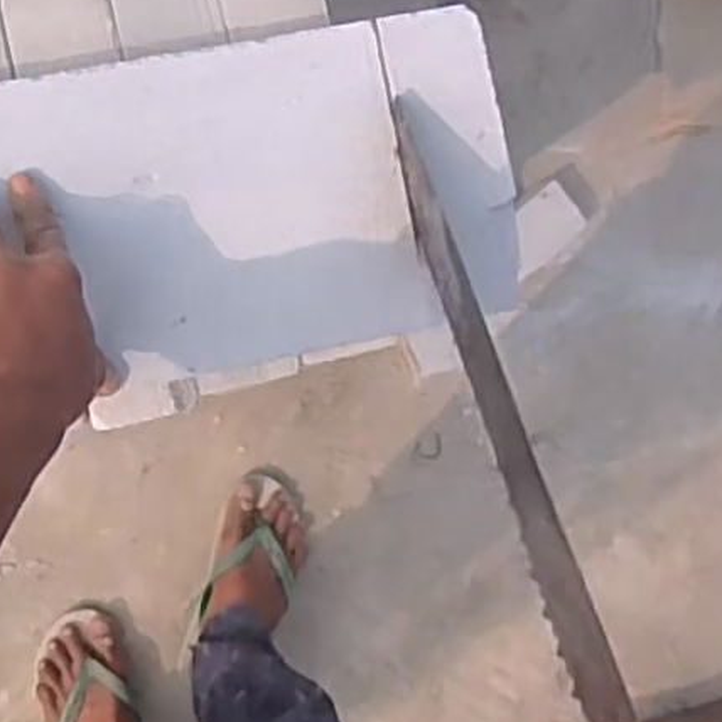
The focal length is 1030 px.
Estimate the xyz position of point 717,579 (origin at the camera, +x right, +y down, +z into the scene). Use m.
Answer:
(0.471, 0.287, 1.491)

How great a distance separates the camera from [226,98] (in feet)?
2.073

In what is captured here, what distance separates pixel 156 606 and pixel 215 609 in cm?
10.0

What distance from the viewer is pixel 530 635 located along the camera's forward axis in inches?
57.34

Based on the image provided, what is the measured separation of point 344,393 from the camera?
1359 mm

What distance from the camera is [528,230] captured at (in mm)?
1373

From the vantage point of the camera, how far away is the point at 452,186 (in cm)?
66.6

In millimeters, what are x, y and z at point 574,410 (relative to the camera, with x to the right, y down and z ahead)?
(275, 61, 1410)

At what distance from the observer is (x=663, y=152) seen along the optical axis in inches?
56.61

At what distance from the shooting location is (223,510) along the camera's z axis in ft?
4.311

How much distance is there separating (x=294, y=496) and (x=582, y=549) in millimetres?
398

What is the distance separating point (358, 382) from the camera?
4.478 feet

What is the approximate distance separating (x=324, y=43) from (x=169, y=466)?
0.772m

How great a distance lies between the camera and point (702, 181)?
1.450m

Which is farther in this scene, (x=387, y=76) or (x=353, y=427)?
(x=353, y=427)

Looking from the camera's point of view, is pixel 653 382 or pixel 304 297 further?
pixel 653 382

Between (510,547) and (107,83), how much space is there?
38.83 inches

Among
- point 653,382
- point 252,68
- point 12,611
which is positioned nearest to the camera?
point 252,68

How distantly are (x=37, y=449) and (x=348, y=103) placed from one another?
0.307 metres

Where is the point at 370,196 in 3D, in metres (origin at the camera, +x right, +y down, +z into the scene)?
(0.005, -0.105, 0.658)

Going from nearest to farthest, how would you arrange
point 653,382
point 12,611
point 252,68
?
point 252,68, point 12,611, point 653,382

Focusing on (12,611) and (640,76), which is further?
(640,76)

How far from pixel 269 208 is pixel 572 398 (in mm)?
838
